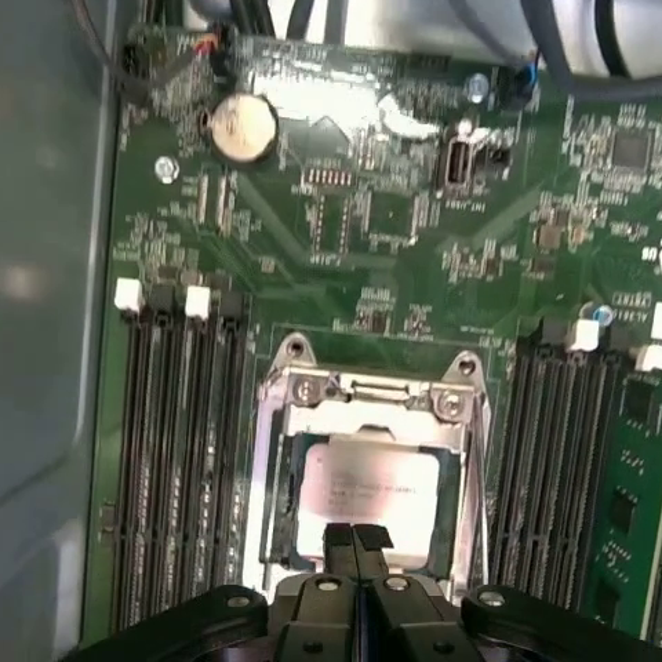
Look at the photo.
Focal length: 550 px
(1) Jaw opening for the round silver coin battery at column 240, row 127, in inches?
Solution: 0.9
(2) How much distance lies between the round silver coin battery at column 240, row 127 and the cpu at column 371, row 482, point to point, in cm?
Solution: 11.9
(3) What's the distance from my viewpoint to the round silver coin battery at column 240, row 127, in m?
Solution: 0.168
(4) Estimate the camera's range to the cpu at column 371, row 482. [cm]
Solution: 17.6
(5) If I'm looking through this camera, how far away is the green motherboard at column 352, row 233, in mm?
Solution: 177
